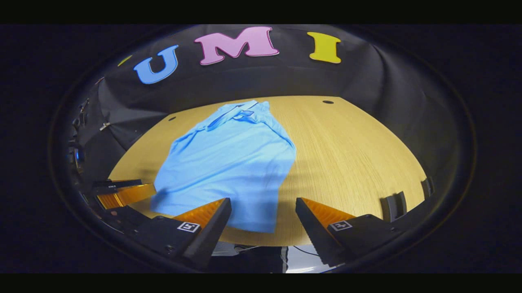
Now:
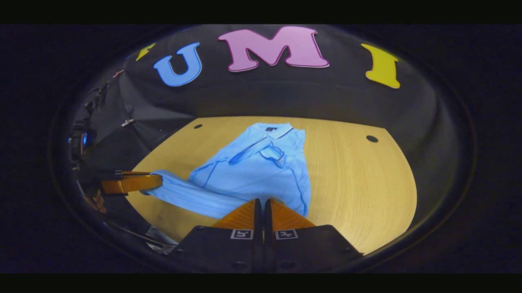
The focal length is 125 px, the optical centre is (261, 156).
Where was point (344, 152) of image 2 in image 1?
[305, 110]
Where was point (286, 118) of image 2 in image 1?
[250, 98]
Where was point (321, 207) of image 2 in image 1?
[300, 140]
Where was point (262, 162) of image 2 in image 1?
[236, 123]
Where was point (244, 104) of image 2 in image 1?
[212, 92]
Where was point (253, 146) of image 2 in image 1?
[226, 114]
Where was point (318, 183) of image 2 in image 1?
[289, 127]
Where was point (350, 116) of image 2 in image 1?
[306, 89]
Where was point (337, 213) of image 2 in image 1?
[318, 143]
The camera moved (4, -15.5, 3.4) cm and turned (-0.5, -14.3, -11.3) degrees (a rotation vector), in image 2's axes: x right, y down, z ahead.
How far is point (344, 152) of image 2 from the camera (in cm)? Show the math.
Match in image 1: (305, 110)
Lens distortion: too large to triangulate
Estimated depth ≈ 35.8 cm
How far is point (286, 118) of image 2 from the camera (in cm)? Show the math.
Match in image 1: (250, 98)
Lens distortion: too large to triangulate
Estimated depth ≈ 58.6 cm
